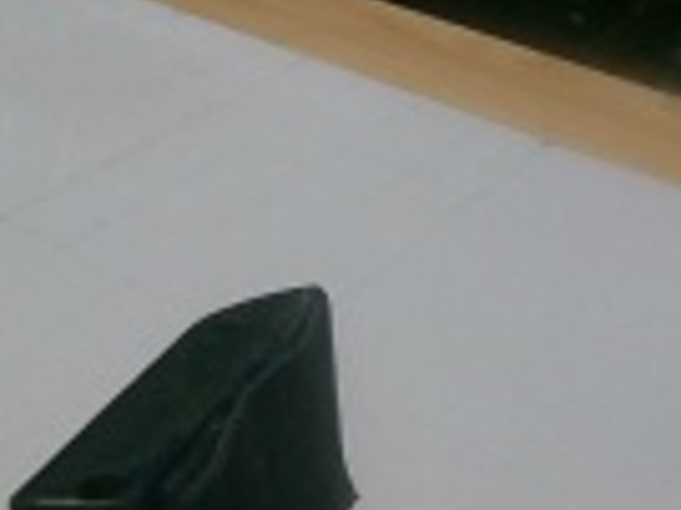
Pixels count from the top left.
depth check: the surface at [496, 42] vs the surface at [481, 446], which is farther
the surface at [496, 42]

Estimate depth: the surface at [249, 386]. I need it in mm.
~84mm

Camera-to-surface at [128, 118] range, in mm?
~456mm

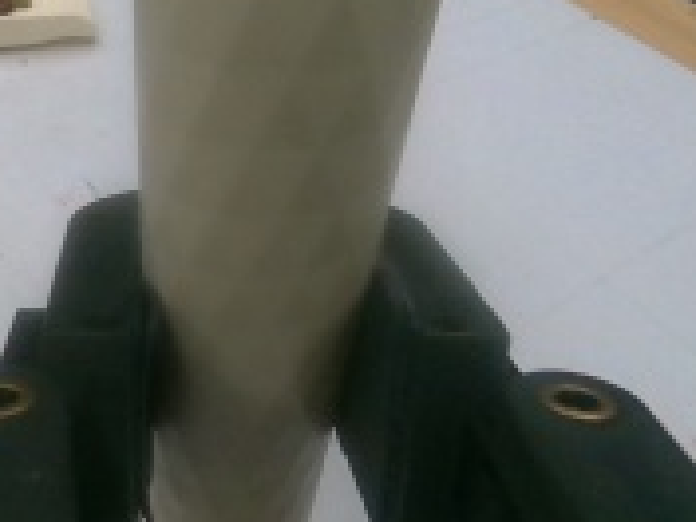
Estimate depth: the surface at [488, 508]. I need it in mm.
~80mm

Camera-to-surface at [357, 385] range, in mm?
~91mm

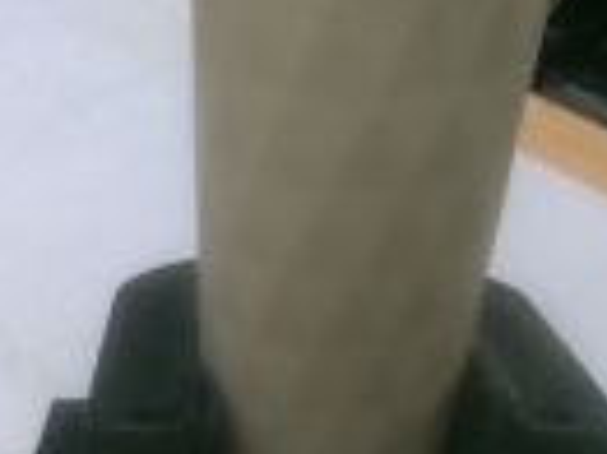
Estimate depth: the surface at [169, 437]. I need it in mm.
~74mm

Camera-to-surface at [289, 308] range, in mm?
~77mm

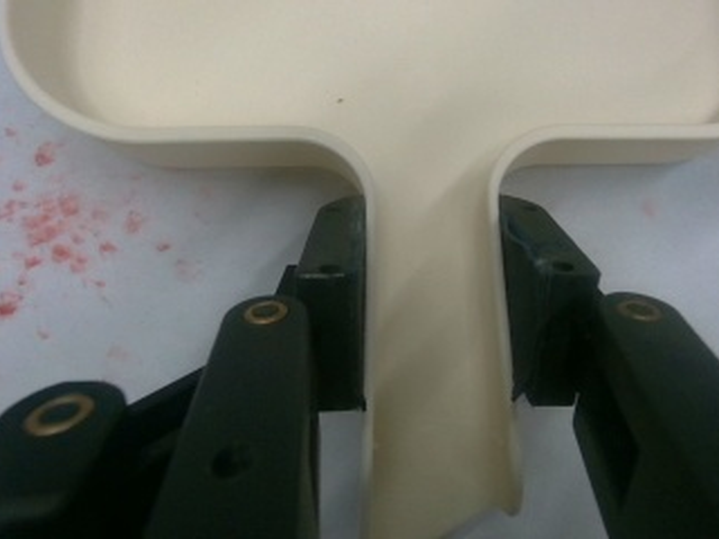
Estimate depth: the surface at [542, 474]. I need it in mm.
~100mm

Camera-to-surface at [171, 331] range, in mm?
~114mm

